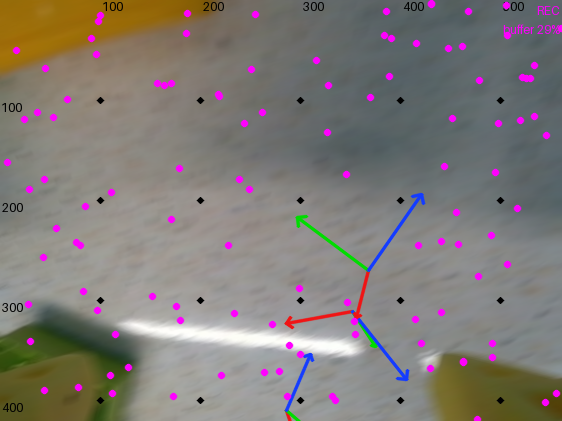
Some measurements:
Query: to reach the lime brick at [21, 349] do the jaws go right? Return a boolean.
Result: false
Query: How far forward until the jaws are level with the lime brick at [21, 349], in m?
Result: about 0.066 m
